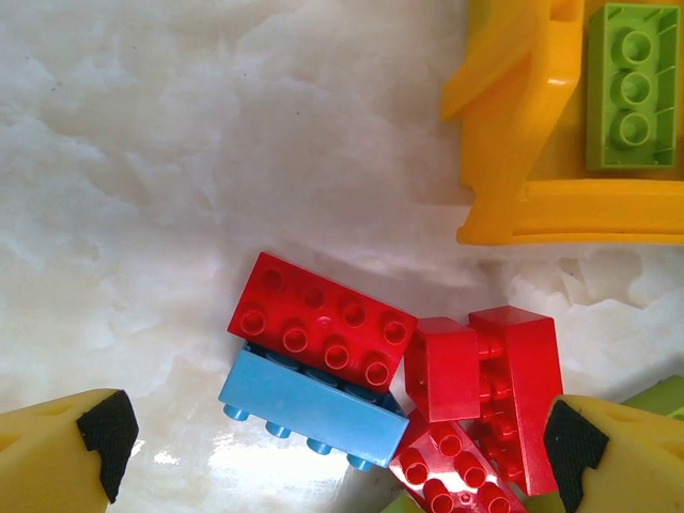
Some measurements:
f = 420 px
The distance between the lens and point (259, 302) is 152 millimeters.
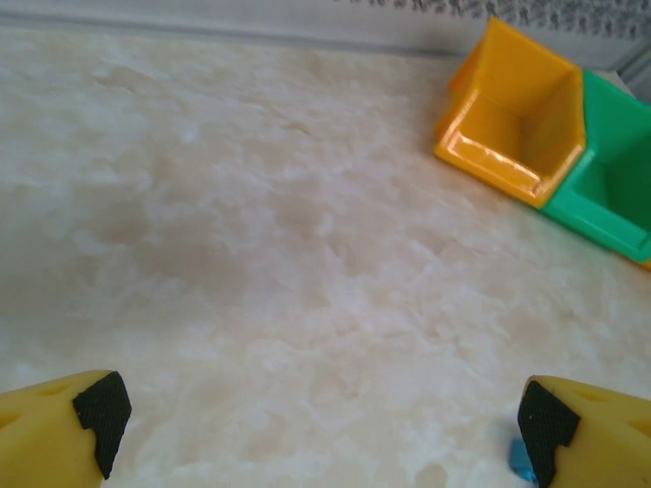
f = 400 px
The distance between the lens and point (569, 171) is 374 millimeters.
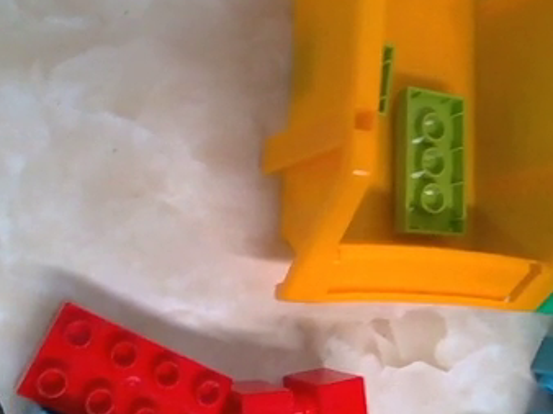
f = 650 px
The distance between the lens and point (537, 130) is 270 millimeters.
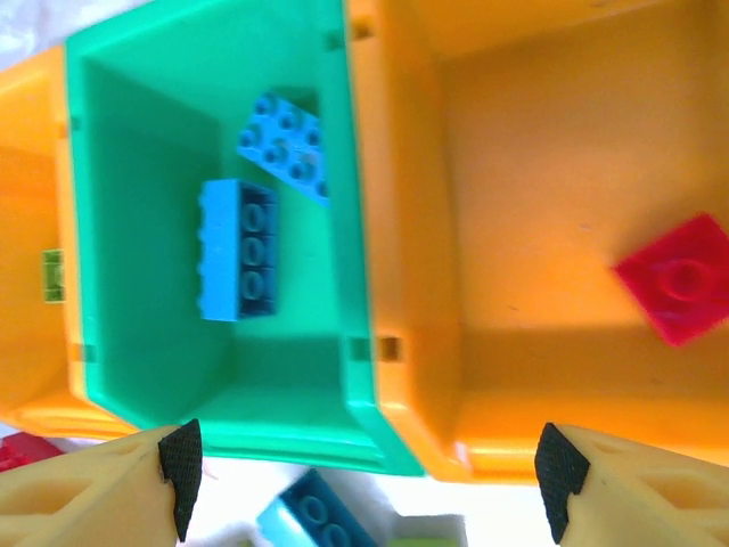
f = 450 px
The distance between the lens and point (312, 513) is 202 millimeters.
